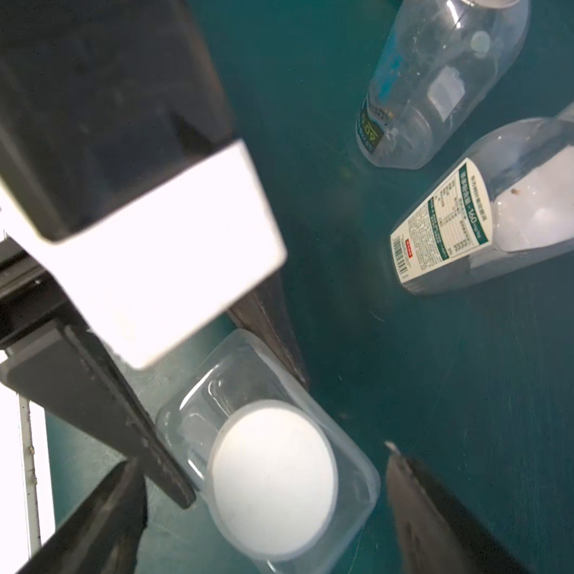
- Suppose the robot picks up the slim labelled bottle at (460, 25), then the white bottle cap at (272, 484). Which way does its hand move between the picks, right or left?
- Left
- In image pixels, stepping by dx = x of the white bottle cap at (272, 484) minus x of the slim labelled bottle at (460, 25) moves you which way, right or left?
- Left
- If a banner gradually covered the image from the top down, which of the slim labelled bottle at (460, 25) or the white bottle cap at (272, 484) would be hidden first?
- The slim labelled bottle
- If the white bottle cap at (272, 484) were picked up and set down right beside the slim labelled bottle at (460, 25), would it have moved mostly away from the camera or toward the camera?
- Away from the camera
